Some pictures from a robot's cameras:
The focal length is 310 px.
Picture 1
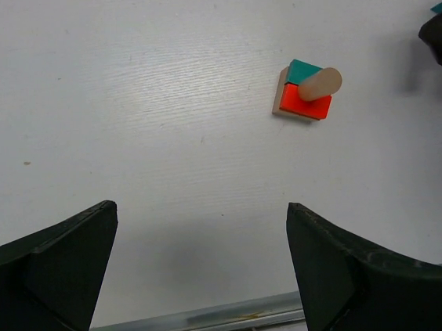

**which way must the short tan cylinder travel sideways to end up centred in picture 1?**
Left.

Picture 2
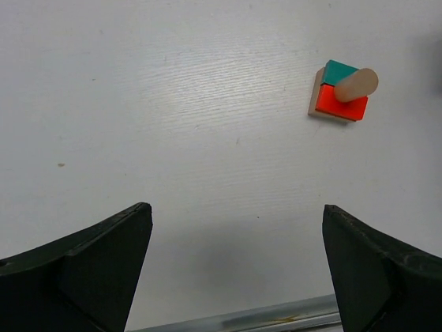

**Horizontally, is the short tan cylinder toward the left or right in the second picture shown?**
Right.

